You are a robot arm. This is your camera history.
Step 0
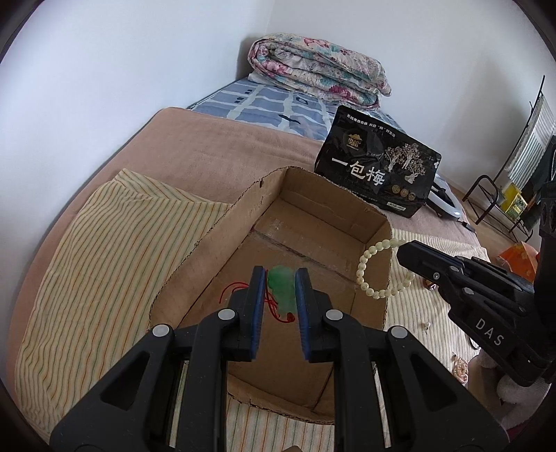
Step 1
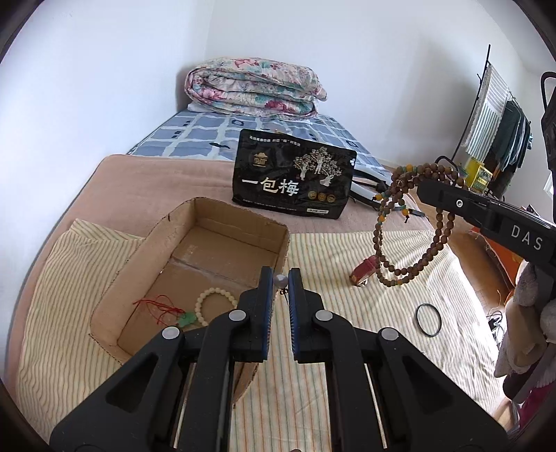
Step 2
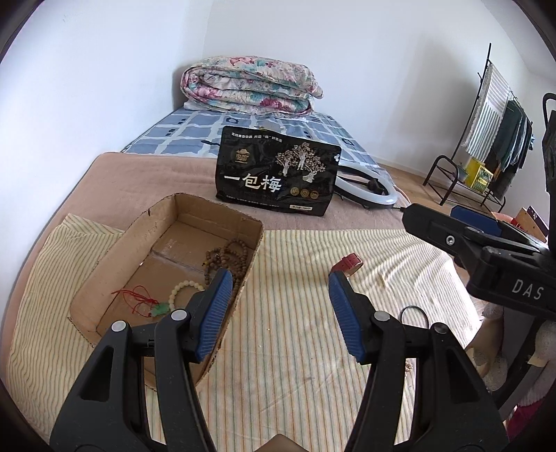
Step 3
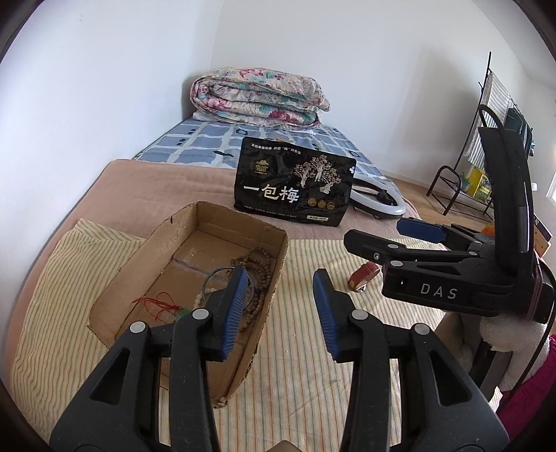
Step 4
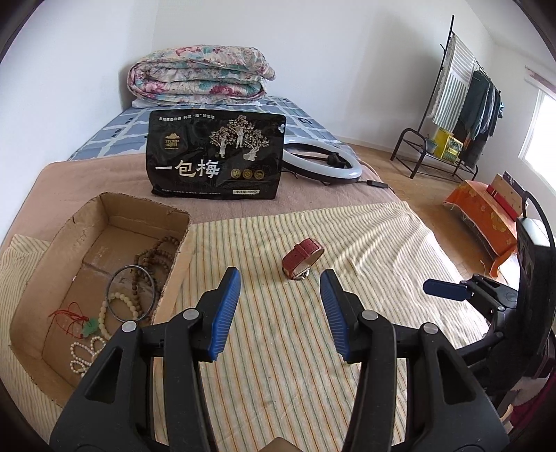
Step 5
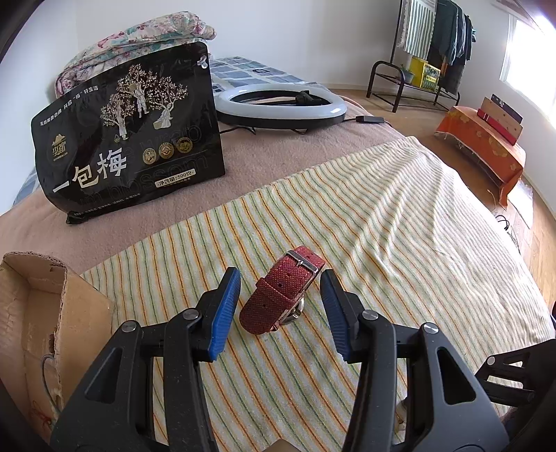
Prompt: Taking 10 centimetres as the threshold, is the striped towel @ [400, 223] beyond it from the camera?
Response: yes

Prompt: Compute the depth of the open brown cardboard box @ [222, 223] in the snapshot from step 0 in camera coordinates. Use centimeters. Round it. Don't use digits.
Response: twenty centimetres

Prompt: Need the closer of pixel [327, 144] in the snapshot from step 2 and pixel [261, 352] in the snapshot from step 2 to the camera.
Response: pixel [261, 352] in the snapshot from step 2

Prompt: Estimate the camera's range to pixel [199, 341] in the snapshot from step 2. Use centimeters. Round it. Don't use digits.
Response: seven centimetres

